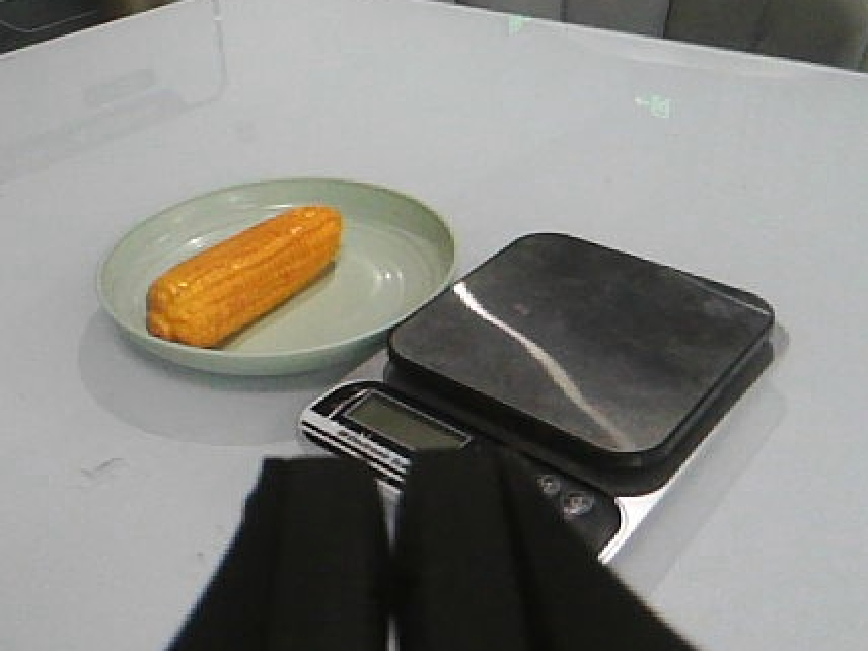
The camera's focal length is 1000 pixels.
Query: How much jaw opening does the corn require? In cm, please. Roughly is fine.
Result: 4 cm
